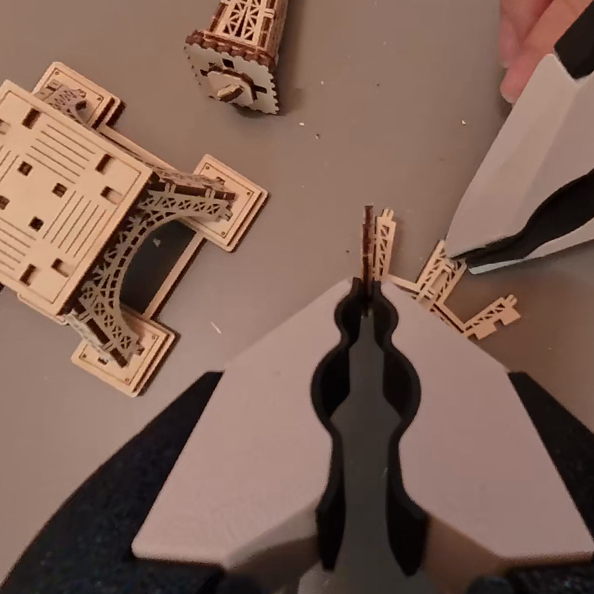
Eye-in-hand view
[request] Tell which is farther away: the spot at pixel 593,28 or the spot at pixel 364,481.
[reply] The spot at pixel 364,481.
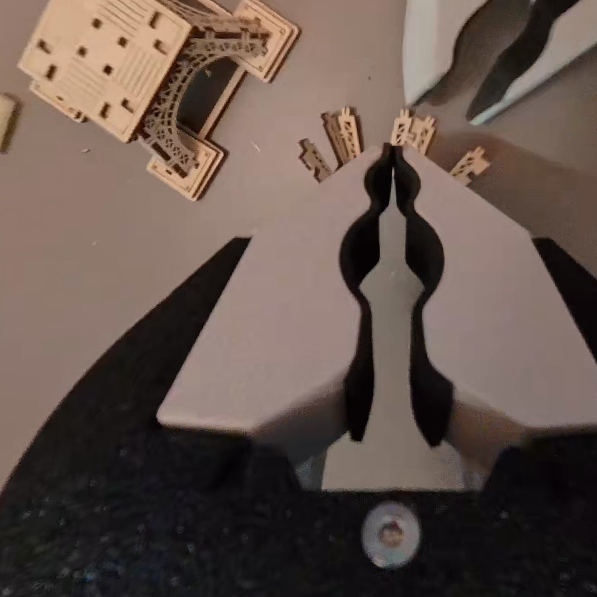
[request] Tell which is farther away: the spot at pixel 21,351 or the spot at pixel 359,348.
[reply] The spot at pixel 21,351.
